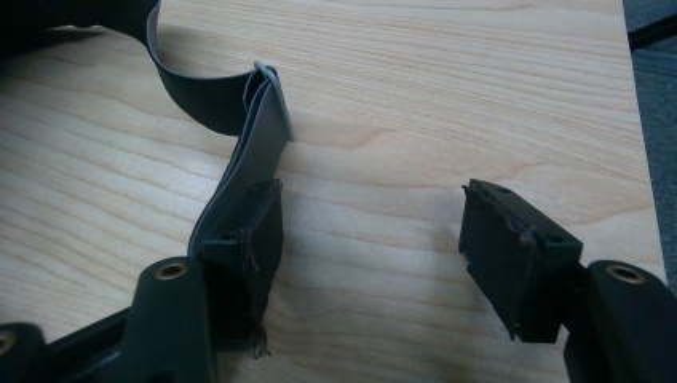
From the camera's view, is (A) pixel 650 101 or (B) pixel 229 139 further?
(A) pixel 650 101

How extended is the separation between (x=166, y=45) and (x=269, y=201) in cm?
12.4

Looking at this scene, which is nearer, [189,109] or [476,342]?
[476,342]

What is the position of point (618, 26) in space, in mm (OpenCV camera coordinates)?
(131, -77, 161)

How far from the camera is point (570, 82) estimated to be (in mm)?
144

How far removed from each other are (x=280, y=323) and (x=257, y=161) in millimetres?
46

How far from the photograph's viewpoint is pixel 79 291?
0.344ft

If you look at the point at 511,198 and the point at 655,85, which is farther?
the point at 655,85

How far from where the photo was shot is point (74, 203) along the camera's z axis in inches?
4.74

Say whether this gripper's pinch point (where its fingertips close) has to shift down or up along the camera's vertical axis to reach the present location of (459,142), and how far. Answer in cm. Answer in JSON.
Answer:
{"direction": "up", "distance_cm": 2.5}

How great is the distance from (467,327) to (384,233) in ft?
0.12

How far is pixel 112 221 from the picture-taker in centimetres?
11.7

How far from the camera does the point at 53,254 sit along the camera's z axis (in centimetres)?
11.1

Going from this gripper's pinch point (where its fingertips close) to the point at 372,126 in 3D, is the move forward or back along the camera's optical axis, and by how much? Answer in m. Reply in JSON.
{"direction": "forward", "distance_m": 0.022}

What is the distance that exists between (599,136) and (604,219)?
36mm

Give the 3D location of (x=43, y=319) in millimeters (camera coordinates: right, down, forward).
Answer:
(-86, 38, 101)

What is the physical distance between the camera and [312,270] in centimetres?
10.6

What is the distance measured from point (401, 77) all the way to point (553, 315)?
0.11 meters

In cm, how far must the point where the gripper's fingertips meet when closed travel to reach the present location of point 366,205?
0.5

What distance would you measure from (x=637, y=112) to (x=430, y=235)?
0.10 m

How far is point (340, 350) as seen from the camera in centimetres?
9.5

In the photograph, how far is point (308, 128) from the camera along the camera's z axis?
0.13m

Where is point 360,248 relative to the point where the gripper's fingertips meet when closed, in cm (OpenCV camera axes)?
(-0.2, 1.2, -0.3)

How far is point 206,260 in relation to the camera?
0.217ft

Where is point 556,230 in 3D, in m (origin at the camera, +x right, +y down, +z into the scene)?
(0.043, 0.008, 0.068)

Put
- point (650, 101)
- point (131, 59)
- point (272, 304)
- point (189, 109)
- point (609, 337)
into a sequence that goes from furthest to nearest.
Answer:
1. point (650, 101)
2. point (131, 59)
3. point (189, 109)
4. point (272, 304)
5. point (609, 337)

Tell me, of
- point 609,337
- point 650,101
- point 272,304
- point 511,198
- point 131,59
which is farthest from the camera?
point 650,101
